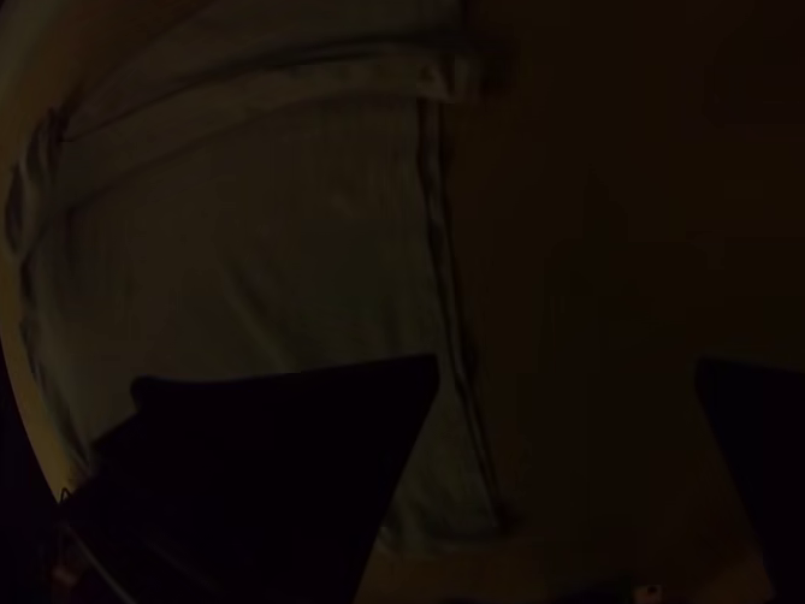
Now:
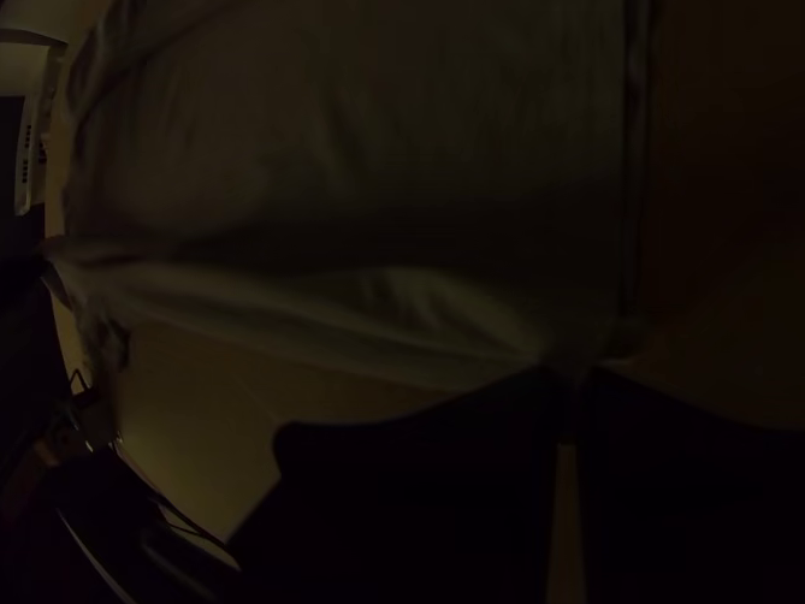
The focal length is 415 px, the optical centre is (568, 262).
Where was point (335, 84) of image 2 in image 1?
[234, 251]
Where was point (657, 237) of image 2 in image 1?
[476, 339]
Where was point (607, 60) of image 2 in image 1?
[416, 214]
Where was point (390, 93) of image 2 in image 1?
[274, 258]
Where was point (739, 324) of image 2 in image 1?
[554, 388]
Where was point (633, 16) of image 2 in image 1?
[431, 172]
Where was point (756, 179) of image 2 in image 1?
[544, 283]
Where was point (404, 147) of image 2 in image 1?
[293, 299]
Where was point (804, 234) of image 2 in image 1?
[593, 313]
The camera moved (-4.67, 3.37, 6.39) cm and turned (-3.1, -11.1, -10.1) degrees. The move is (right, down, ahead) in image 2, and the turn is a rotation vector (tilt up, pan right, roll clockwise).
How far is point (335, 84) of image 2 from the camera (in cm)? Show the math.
Match in image 1: (234, 251)
Lens distortion: too large to triangulate
Depth ≈ 15.7 cm
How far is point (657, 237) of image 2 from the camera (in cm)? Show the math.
Match in image 1: (476, 339)
Lens distortion: small
Without the rotation = (476, 339) rotated by (3.1, 11.1, 10.1) degrees = (548, 305)
Shift in x = 548 − 657 = -109 px
Pixels from centre = 548 − 568 = -20 px
Depth = (focal length × move right − pixels from centre × move ahead) ÷ shift = (415 × (-4.67) − (-20) × 6.39) ÷ (-109) = (-1938.05 − (-127.8)) ÷ (-109) = -1810.25 ÷ (-109) = 16.6 cm
